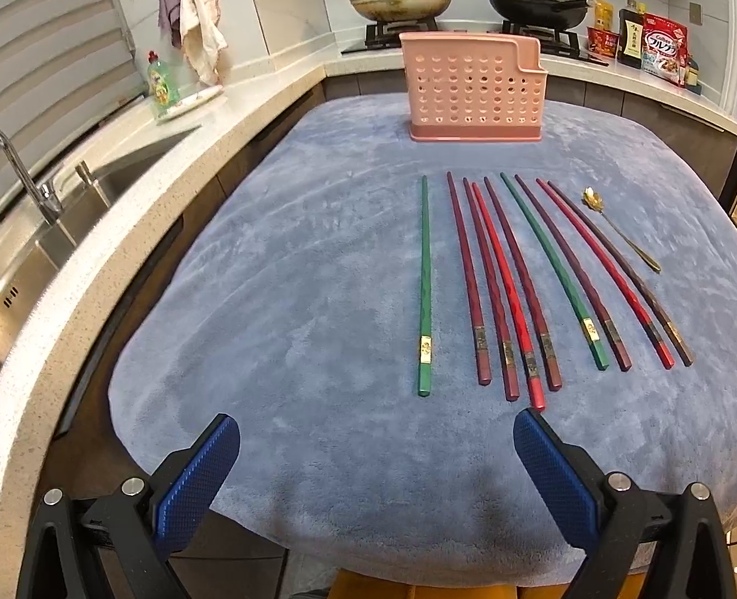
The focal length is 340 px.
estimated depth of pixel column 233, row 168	47cm
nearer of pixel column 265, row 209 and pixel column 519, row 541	pixel column 519, row 541
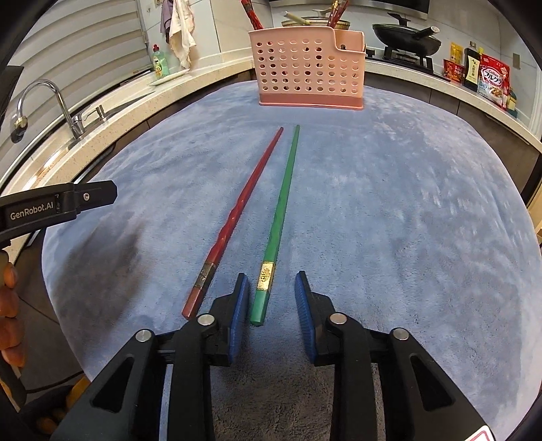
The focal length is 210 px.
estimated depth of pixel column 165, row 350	6cm
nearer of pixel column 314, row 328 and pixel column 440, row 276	pixel column 314, row 328
